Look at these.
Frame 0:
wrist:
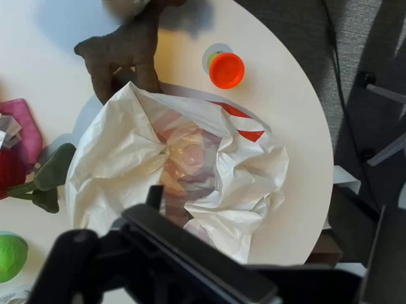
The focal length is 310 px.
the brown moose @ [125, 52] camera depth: 41 cm.
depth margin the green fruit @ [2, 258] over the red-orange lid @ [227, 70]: 7 cm.
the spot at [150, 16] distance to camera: 40 cm.
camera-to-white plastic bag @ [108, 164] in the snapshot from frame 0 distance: 44 cm.
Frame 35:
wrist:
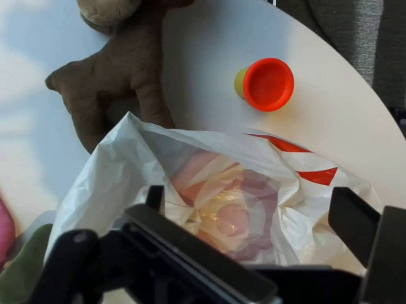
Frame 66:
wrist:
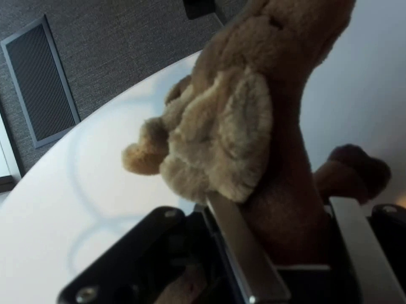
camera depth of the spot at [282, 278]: 8 cm.
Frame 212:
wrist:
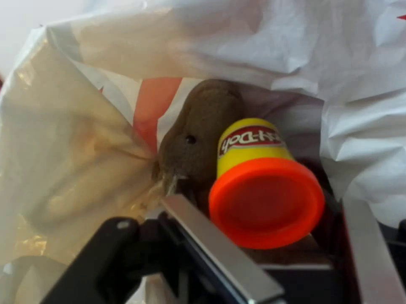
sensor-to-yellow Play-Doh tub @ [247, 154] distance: 13 cm.
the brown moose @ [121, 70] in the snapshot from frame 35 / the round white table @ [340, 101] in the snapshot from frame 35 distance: 27 cm.
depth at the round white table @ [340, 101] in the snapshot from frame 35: 39 cm.
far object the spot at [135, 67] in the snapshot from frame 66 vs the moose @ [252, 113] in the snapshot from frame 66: The spot at [135, 67] in the snapshot from frame 66.
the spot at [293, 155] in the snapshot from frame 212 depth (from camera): 21 cm.
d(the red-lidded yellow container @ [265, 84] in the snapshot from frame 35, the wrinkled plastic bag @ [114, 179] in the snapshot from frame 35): 17 cm.
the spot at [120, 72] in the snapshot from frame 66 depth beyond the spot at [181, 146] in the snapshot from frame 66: 99 cm.
